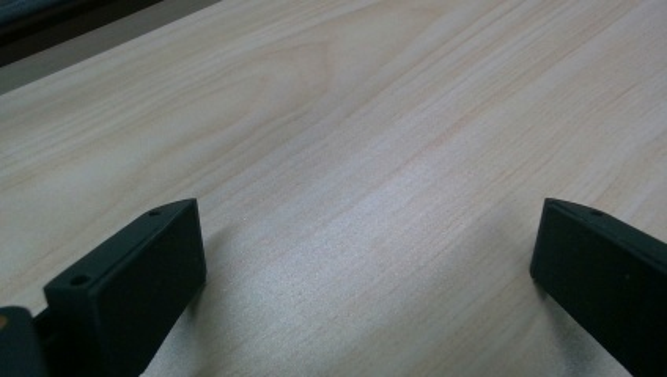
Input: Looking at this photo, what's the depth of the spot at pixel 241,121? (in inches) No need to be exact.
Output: 4
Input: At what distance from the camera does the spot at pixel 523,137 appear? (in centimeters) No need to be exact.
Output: 10
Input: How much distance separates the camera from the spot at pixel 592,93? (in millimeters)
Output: 111
